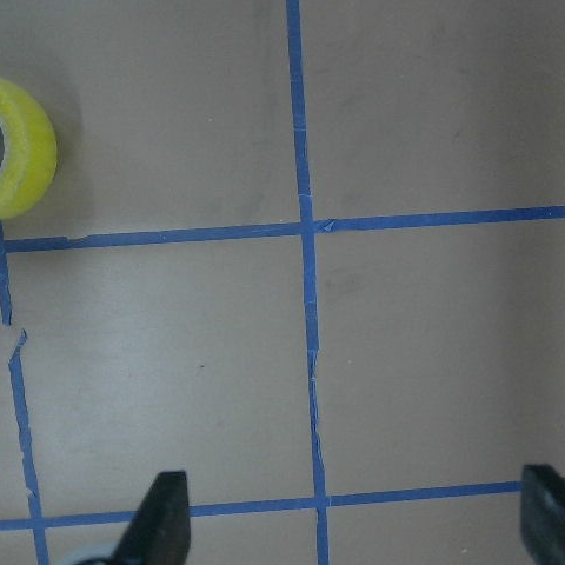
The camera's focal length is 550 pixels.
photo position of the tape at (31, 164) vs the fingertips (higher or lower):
higher
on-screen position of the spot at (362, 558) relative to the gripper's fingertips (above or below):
below
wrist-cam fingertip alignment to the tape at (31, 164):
8 inches to the left and 5 inches up
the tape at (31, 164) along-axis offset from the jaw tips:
9 inches
